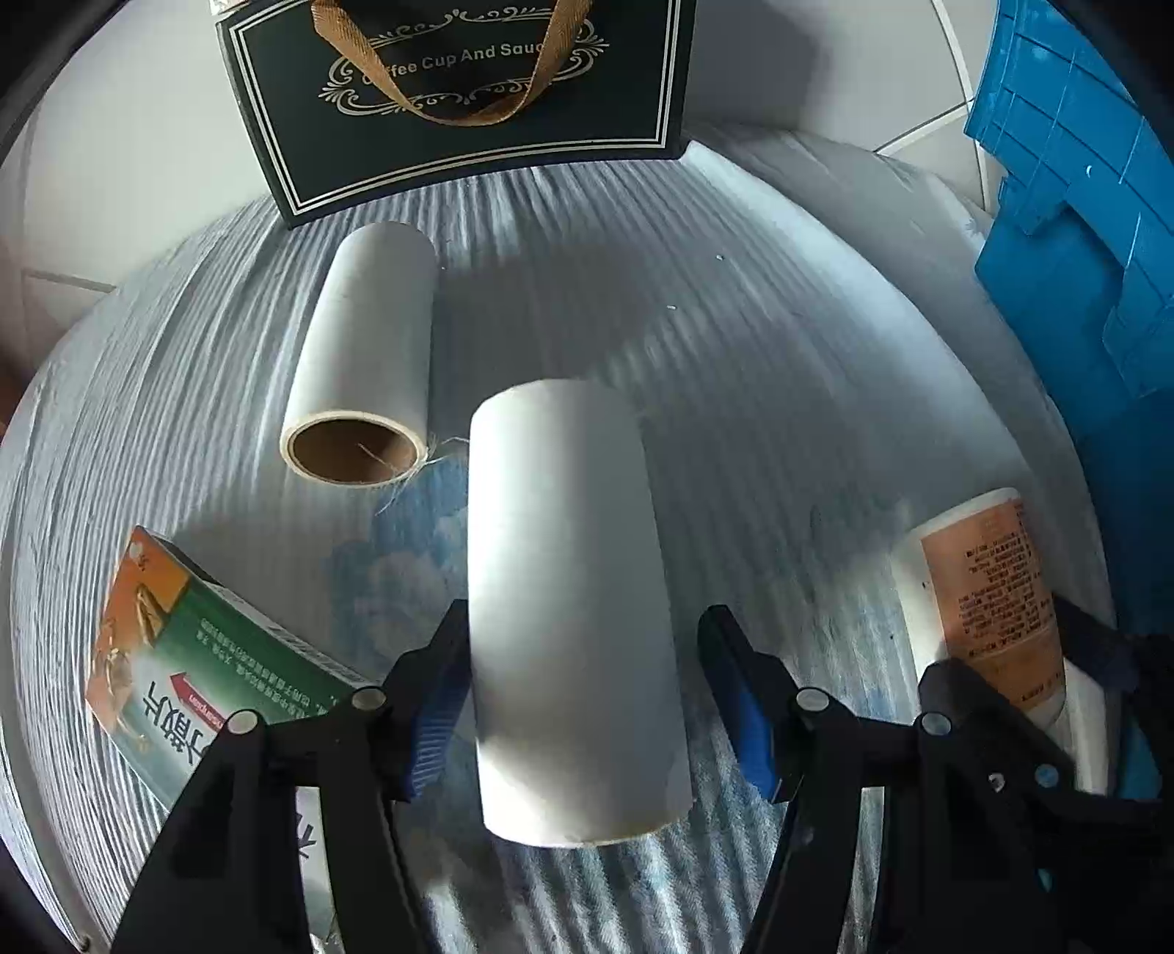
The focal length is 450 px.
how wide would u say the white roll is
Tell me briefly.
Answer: Roughly 0.044 meters.
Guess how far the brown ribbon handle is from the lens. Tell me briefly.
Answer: Roughly 0.192 meters from the viewpoint.
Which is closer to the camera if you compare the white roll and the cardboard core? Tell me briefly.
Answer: It's the white roll.
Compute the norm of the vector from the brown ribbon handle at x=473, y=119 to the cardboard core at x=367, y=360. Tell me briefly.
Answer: I get 0.202 meters.
